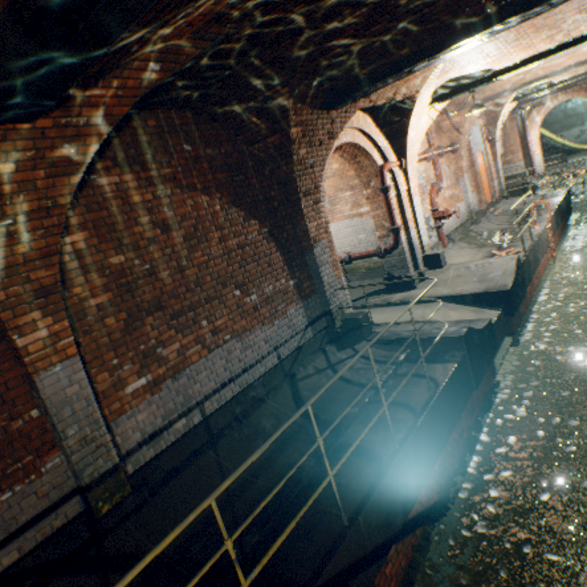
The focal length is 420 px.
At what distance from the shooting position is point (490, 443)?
7741 mm

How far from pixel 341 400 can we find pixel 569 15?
304 inches

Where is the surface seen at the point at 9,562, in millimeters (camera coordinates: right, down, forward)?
(-2630, 2492, 3758)

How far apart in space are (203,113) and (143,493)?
5.06 m

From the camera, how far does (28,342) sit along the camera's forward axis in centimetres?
388

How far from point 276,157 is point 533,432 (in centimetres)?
882

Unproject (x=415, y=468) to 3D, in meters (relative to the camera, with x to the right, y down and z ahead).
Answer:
(1.45, 2.12, 5.20)

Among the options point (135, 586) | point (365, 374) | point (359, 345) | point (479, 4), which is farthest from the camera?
point (359, 345)

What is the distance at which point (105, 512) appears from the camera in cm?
431

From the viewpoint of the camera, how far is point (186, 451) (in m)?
5.26

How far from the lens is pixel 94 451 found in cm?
429

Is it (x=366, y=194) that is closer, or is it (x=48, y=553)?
(x=48, y=553)

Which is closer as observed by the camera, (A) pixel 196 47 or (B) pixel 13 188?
(B) pixel 13 188

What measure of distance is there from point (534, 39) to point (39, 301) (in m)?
9.60

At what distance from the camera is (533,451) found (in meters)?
10.5

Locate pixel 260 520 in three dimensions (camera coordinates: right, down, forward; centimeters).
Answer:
(-35, 233, 432)

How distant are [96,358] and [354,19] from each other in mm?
4673

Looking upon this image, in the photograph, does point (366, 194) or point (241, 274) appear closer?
point (241, 274)

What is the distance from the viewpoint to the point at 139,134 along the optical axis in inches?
211

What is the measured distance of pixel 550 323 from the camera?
13.4 metres

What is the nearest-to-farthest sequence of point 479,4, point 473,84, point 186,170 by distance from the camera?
1. point 479,4
2. point 186,170
3. point 473,84

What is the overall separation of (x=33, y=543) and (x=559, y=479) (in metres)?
10.5

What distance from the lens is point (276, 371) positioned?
6.74m
